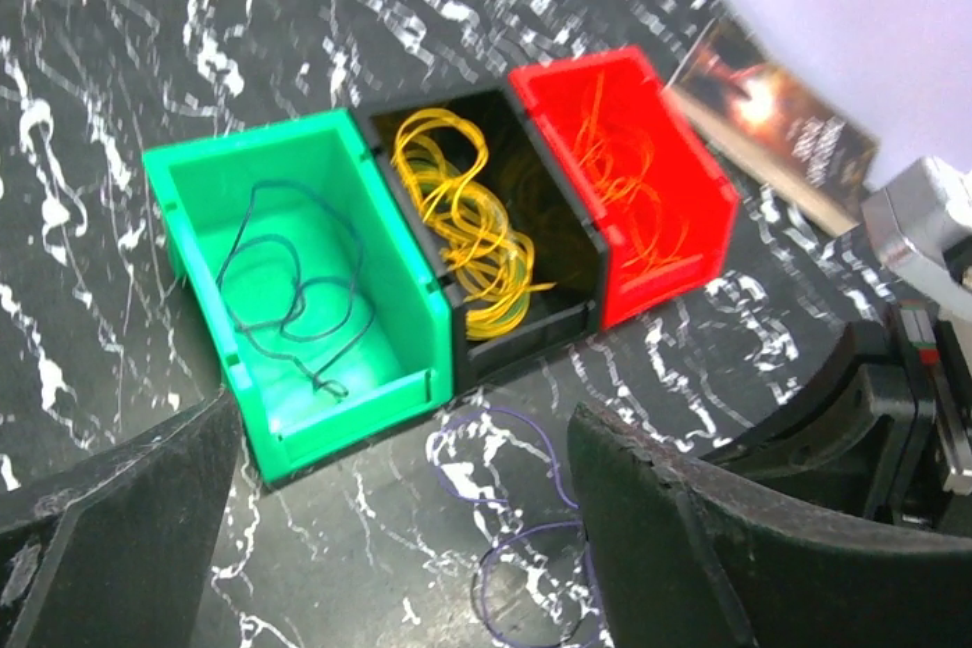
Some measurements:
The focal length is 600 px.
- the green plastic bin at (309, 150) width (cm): 12.0
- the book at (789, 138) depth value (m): 0.563
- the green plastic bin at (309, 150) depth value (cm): 36.1
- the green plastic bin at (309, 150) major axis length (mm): 184
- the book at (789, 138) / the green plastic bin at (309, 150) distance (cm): 47.2
